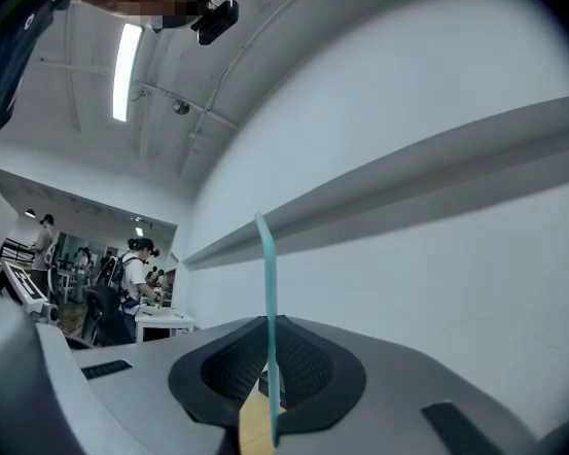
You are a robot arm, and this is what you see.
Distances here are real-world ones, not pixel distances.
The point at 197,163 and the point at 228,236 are 2123 mm apart.
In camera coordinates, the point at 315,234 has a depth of 677 mm.
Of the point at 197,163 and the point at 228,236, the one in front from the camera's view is the point at 228,236.
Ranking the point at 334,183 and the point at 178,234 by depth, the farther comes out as the point at 178,234.
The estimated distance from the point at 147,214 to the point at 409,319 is 3135 mm.
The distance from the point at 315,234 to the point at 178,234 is 2576 mm.
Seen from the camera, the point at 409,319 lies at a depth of 330 mm.
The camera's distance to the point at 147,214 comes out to 2043 mm.
